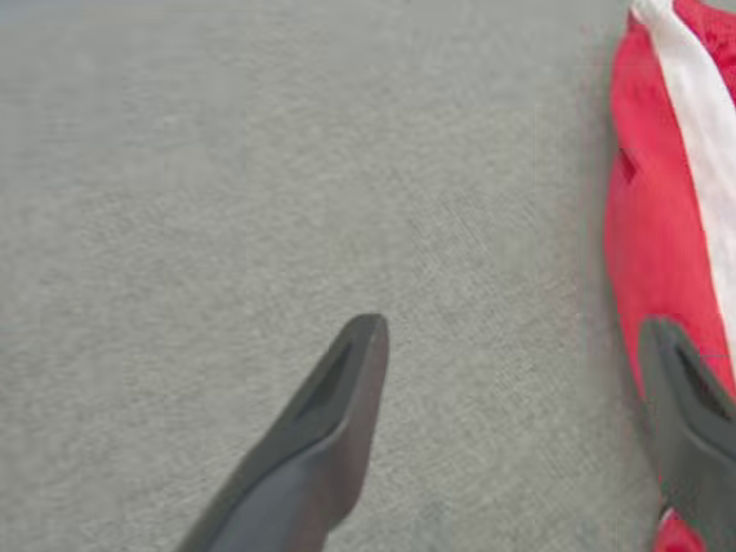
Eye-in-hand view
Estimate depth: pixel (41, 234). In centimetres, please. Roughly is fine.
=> 25cm
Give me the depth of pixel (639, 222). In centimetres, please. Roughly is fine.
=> 21cm
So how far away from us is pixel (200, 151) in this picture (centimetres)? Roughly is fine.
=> 28cm
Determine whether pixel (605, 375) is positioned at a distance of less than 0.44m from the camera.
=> yes
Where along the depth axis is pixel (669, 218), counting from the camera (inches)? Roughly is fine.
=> 8in
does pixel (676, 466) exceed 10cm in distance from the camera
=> no
